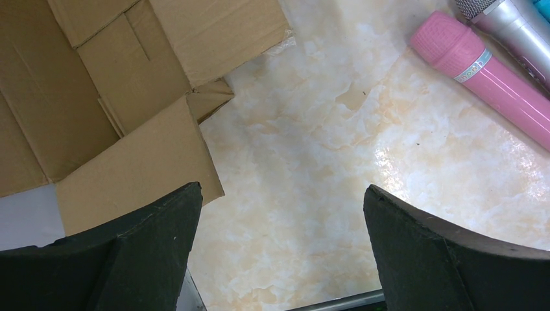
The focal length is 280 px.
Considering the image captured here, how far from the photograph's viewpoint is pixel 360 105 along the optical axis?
33.5cm

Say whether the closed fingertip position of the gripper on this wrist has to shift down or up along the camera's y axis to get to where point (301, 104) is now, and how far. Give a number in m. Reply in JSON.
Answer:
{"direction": "up", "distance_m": 0.083}

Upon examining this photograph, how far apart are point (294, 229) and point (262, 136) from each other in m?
0.133

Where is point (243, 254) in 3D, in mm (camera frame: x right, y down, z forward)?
(-53, 145, 408)

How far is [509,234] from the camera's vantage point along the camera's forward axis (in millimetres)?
315

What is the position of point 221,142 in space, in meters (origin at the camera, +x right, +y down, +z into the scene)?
(-0.081, -0.018, 0.389)

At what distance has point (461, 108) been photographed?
308 millimetres

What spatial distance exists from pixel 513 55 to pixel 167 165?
1.153 feet

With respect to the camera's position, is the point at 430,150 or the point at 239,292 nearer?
the point at 430,150

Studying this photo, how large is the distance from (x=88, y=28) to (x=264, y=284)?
451 mm

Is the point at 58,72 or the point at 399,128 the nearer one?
the point at 399,128

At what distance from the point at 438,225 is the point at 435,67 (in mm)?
253

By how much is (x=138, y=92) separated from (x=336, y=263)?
36.3 centimetres

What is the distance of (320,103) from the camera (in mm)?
347

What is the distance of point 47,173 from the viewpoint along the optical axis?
1.013 feet

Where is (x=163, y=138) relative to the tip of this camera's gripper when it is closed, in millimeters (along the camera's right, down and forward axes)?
(-106, -35, 105)

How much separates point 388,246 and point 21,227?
1.276 ft

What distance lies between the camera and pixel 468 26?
0.286 m

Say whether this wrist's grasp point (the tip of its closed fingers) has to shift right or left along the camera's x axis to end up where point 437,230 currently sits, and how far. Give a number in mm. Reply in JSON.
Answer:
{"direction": "right", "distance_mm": 48}

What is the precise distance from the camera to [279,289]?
40.2 centimetres

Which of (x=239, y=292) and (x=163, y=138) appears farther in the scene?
(x=239, y=292)

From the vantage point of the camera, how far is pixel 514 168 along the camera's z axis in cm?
30.4

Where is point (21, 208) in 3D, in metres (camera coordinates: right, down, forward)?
(-0.295, 0.061, 0.316)

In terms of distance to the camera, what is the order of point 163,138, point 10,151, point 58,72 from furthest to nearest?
point 58,72 → point 10,151 → point 163,138

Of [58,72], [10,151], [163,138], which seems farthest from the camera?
[58,72]

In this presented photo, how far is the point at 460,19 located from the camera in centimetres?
29.4

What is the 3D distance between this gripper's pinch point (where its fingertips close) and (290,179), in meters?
0.223
